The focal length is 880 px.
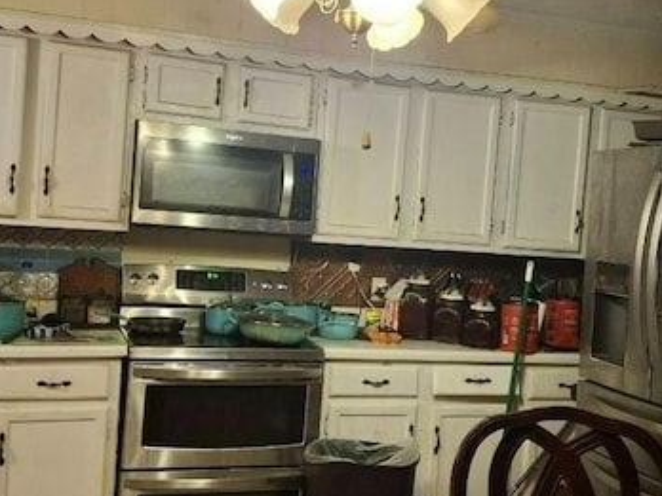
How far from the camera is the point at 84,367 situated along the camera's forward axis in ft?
10.5

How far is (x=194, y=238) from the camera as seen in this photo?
3.78 metres

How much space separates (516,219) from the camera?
392cm

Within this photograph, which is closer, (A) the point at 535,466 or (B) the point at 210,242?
(A) the point at 535,466

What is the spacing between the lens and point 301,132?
143 inches

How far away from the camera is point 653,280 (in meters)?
3.01

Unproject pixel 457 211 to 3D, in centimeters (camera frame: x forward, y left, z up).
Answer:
(385, -55, 16)

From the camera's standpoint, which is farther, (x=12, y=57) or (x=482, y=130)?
(x=482, y=130)

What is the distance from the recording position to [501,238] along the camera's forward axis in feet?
12.8

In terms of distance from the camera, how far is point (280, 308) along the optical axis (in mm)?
3703

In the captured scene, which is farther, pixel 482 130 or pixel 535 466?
pixel 482 130

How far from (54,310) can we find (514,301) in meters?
1.96

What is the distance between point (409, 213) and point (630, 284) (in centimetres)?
103

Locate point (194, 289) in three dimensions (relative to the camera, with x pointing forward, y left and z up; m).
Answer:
(3.76, 0.57, -0.18)

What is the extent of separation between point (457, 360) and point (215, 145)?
4.29ft

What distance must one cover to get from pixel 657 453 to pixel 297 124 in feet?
7.13

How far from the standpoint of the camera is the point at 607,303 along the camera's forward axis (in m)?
3.37

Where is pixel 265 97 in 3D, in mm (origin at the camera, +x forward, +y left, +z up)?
(3591, 265, 610)

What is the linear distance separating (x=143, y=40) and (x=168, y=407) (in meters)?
1.38

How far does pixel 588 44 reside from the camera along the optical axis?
408cm

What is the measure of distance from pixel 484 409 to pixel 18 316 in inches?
73.9
